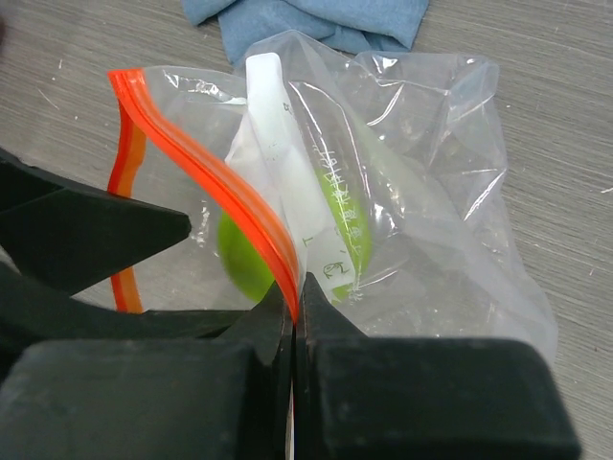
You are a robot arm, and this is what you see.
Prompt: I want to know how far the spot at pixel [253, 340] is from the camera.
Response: It's 8.1cm away.

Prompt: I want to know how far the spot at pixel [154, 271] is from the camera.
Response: It's 34.1cm away.

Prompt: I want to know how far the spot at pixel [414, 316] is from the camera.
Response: It's 30.1cm away.

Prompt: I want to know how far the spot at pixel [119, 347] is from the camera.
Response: It's 3.4cm away.

